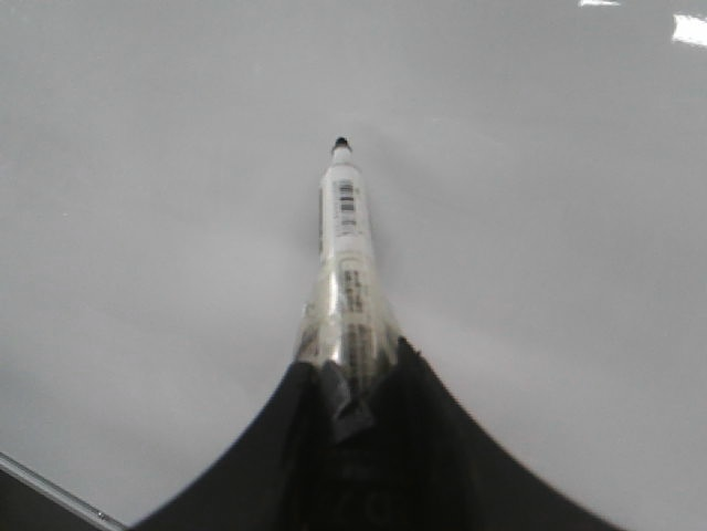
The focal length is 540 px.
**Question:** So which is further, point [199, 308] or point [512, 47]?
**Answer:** point [199, 308]

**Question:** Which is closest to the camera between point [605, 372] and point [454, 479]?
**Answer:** point [454, 479]

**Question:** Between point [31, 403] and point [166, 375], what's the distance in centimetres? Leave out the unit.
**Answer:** 14.2

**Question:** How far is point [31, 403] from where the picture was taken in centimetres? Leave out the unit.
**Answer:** 39.0

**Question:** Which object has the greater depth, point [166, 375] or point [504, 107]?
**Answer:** point [166, 375]

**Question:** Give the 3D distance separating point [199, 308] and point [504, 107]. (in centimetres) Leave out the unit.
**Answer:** 18.4

